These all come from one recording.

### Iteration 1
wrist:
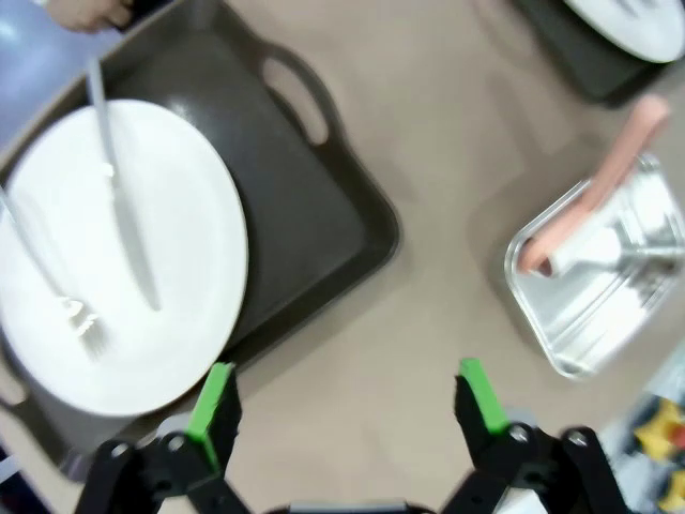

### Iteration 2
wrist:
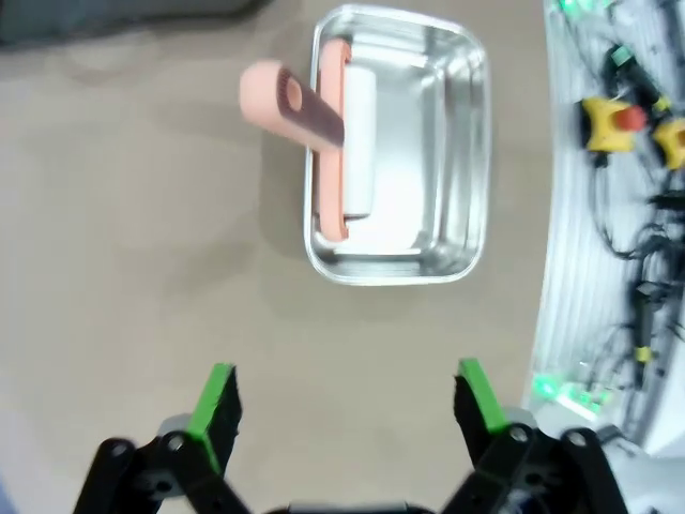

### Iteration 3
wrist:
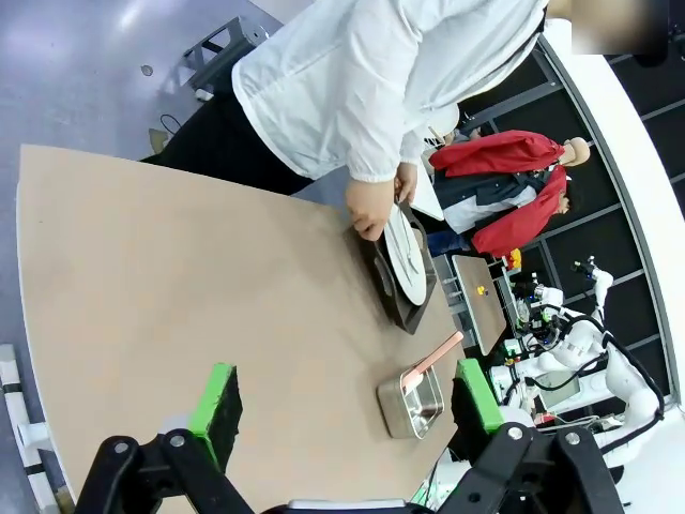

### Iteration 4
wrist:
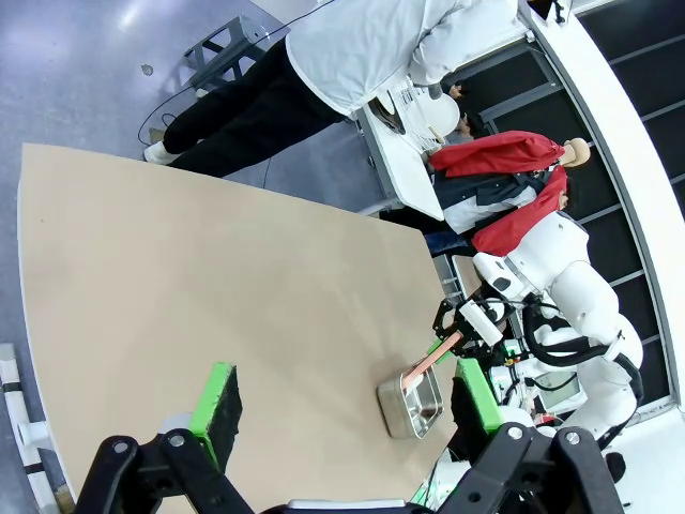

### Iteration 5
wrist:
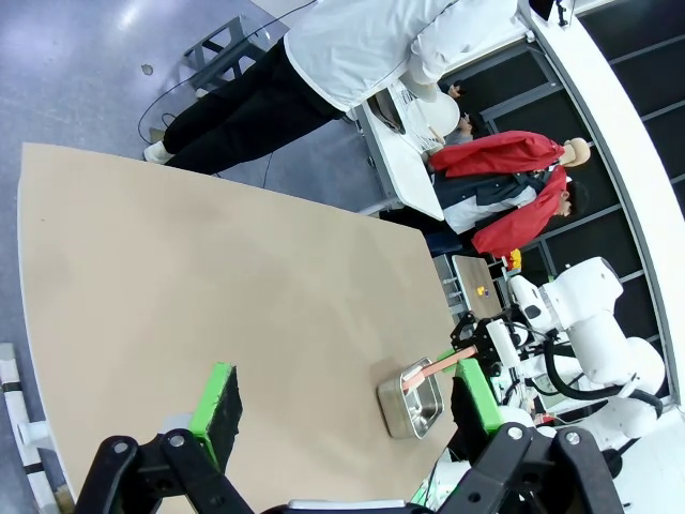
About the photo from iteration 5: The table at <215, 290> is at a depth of 44.3cm.
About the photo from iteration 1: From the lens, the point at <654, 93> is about 30.8cm away.
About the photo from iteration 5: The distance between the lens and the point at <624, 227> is 349.6cm.
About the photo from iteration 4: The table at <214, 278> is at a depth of 44.8cm.
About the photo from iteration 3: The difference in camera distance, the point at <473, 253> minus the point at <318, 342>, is 186.4cm.
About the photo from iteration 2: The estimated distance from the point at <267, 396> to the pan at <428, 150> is 24.4cm.
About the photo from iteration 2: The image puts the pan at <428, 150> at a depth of 30.4cm.
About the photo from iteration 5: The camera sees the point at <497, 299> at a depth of 262.2cm.
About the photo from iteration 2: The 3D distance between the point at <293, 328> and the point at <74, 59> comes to 28.9cm.
